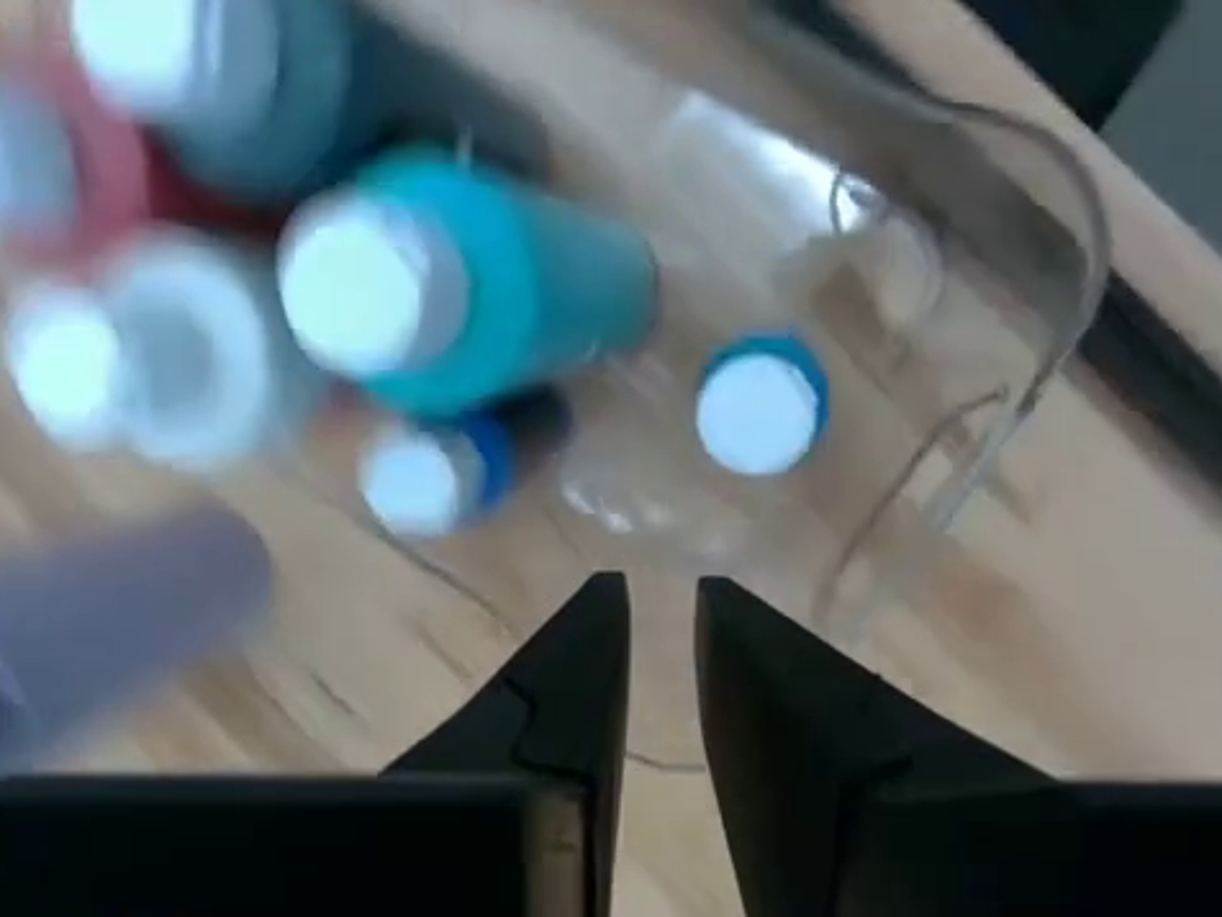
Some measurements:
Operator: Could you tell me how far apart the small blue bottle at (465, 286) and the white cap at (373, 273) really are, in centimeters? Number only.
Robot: 2.1
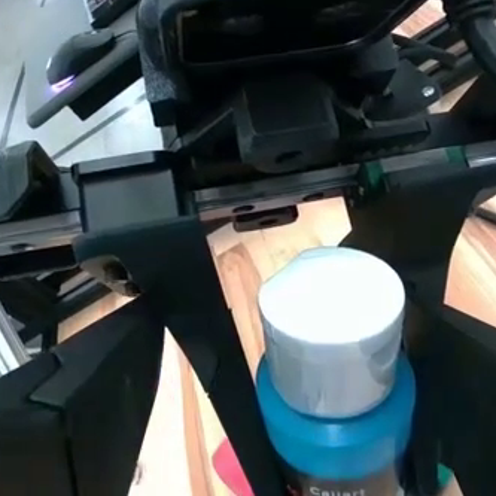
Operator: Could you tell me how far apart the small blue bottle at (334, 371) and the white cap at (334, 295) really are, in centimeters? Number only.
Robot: 1.3
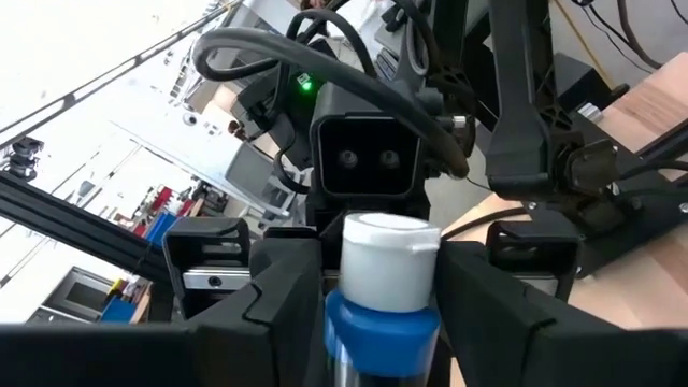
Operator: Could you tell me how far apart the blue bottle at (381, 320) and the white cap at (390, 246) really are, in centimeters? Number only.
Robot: 2.0
